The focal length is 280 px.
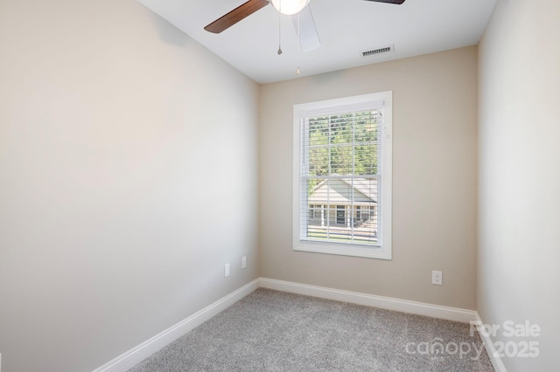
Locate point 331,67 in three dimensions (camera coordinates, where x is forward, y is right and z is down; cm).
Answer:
(302, 55, -128)

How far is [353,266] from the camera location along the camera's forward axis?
9.94 ft

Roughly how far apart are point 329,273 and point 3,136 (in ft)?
9.42

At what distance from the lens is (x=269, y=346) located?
7.14 ft

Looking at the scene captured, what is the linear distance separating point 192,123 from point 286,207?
58.1 inches

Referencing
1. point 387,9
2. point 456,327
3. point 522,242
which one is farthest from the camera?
point 456,327

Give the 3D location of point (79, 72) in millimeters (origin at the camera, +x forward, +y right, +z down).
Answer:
(1648, -1180, -671)

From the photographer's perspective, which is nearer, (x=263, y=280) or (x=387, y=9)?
(x=387, y=9)

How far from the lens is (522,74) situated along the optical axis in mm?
1500

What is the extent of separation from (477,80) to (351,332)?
8.14 ft

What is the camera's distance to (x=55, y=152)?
5.06 feet

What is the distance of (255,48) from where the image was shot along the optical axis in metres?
2.62

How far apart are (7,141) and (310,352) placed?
2.26 m

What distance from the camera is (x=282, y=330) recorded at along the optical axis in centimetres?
242

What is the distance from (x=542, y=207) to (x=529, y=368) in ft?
2.60

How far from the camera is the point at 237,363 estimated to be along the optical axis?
1955 mm

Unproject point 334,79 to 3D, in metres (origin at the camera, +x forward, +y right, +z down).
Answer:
(3.11, 0.61, -1.19)

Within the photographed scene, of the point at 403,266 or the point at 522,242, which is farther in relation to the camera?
the point at 403,266

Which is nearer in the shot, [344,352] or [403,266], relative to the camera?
[344,352]

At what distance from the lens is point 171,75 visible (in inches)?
89.1

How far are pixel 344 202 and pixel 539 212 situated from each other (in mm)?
1890

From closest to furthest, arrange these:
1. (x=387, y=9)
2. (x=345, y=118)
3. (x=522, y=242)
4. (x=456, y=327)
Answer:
(x=522, y=242), (x=387, y=9), (x=456, y=327), (x=345, y=118)

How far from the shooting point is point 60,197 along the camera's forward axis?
1.57m
